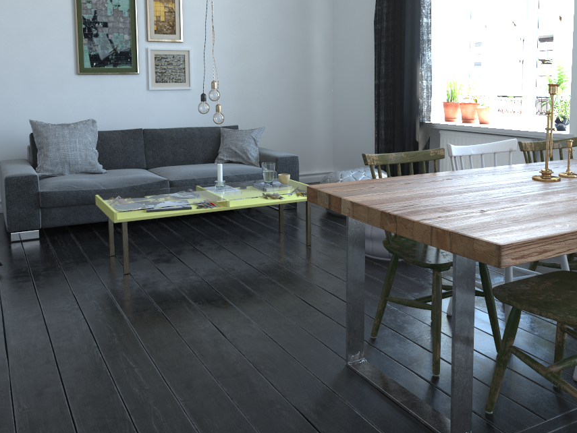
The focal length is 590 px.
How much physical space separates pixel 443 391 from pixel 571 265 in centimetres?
111

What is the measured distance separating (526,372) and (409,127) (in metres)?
3.22

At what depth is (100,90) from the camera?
18.0 feet

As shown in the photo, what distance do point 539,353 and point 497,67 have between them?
10.7 ft

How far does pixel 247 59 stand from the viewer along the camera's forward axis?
6090 mm

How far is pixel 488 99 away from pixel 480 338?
124 inches

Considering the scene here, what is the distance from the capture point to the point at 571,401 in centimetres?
219

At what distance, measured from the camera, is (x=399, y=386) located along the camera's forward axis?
7.47 ft

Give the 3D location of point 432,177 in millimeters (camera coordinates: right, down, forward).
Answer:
(625, -169, 2570)

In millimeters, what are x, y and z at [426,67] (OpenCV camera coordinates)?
(1190, -1287, 4999)

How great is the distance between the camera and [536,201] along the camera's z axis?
206 cm

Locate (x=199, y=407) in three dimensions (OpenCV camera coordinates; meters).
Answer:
(-0.31, 0.66, 2.19)

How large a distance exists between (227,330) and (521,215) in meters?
1.49

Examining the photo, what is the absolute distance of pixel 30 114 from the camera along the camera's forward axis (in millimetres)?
5266

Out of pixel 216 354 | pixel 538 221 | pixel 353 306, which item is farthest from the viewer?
pixel 216 354

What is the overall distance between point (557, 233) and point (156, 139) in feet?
14.3

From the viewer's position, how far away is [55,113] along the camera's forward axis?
211 inches

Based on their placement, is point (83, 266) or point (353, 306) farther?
point (83, 266)

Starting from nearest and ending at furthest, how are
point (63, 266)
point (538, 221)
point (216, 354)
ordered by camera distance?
point (538, 221)
point (216, 354)
point (63, 266)

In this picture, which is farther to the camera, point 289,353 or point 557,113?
point 557,113

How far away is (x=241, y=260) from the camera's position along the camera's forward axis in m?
3.87

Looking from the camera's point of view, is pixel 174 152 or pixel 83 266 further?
pixel 174 152

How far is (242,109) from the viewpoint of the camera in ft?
20.3
